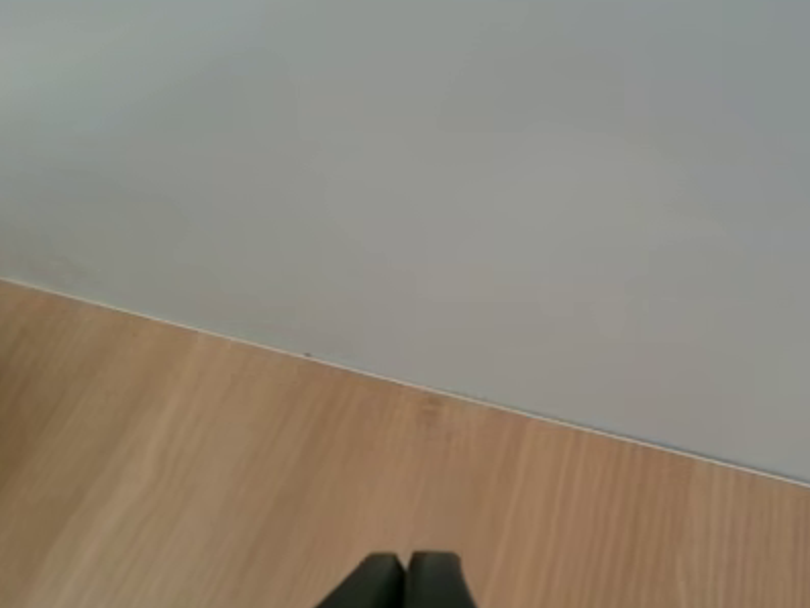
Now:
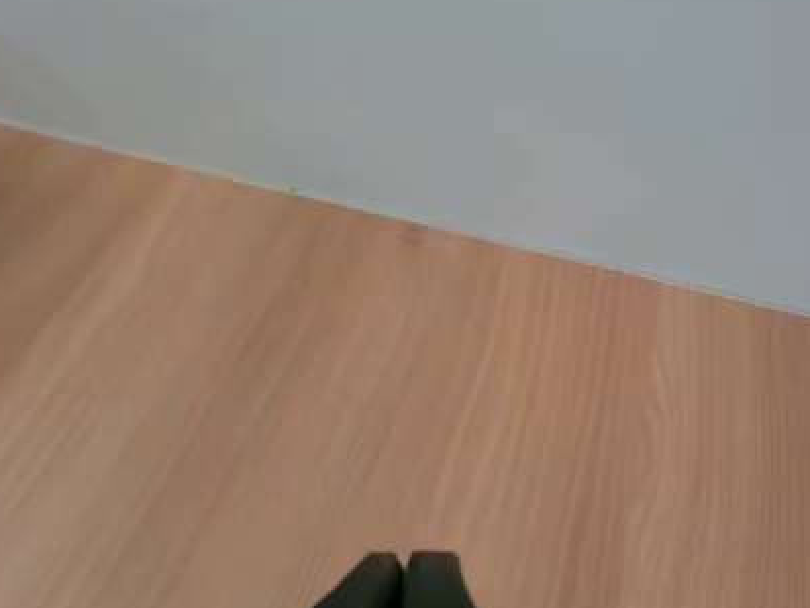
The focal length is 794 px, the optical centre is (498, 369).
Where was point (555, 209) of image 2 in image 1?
[576, 387]
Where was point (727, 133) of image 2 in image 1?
[756, 338]
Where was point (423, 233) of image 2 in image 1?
[441, 400]
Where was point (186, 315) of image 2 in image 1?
[196, 515]
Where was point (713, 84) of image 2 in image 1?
[736, 296]
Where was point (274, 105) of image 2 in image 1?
[279, 284]
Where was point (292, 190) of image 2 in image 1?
[309, 353]
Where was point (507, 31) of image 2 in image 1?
[504, 240]
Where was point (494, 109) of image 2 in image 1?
[501, 302]
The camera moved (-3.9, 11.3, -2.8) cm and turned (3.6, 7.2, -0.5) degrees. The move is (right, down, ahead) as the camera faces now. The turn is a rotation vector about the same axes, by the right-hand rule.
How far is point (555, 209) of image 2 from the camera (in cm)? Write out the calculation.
Match in image 1: (576, 387)
Lens distortion: small
Corrected for the turn = (576, 387) rotated by (-3.6, -7.2, 0.5) degrees = (476, 437)
Shift in y = 437 - 209 = 228 px
Pixels from centre = 437 - 369 = 68 px
Depth = (focal length * move down - pixels from centre * move ahead) / shift = (794 * 11.3 - 68 * (-2.8)) / 228 = (8972.2 - (-190.4)) / 228 = 9162.6 / 228 = 40.2 cm
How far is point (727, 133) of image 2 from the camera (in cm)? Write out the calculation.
Match in image 1: (756, 338)
Lens distortion: small
Corrected for the turn = (756, 338) rotated by (-3.6, -7.2, 0.5) degrees = (649, 390)
Shift in y = 390 - 133 = 257 px
Pixels from centre = 390 - 369 = 21 px
Depth = (focal length * move down - pixels from centre * move ahead) / shift = (794 * 11.3 - 21 * (-2.8)) / 257 = (8972.2 - (-58.8)) / 257 = 9031 / 257 = 35.1 cm
